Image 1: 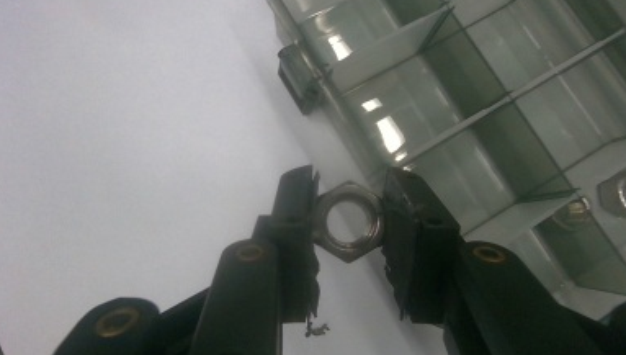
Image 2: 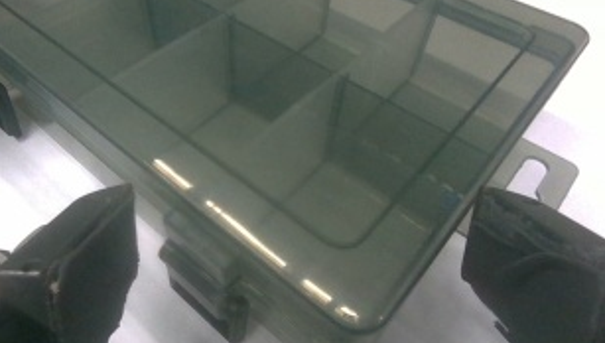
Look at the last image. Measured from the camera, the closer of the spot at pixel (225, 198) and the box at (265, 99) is the spot at pixel (225, 198).
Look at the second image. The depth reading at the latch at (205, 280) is 10.1 cm.
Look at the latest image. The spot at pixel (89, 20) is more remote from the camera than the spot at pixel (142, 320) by 3.7 cm.
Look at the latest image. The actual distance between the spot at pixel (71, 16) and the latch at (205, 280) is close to 11.5 cm.
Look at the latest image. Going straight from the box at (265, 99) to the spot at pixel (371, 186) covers 5.2 cm.
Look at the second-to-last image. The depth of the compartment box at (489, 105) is 16.1 cm.
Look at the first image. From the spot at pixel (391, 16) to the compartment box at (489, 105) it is 7.5 cm.
